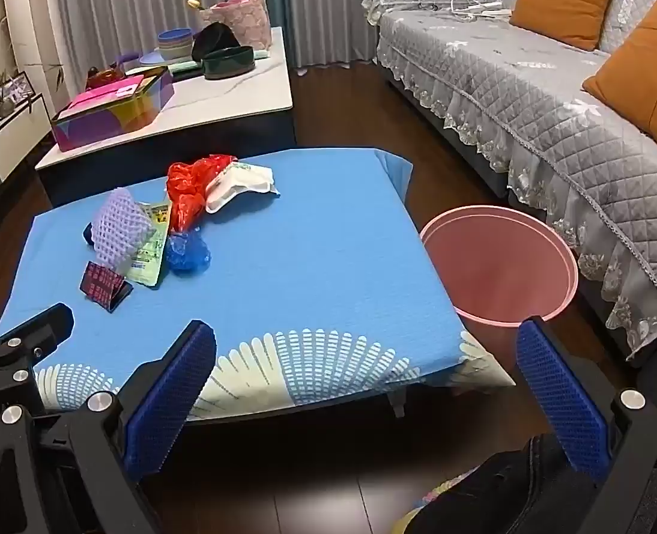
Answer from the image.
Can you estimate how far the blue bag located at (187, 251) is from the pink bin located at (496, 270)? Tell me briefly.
52.2 cm or so.
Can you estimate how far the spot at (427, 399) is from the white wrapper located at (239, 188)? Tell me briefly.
48.8 cm or so.
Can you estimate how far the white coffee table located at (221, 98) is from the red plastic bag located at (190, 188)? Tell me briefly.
29.2 cm or so.
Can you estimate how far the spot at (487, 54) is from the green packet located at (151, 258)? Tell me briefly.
96.8 cm or so.
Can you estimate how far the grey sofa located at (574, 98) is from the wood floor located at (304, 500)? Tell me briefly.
90.6 cm or so.
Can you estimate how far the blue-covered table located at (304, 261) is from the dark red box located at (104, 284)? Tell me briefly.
28.8 cm or so.
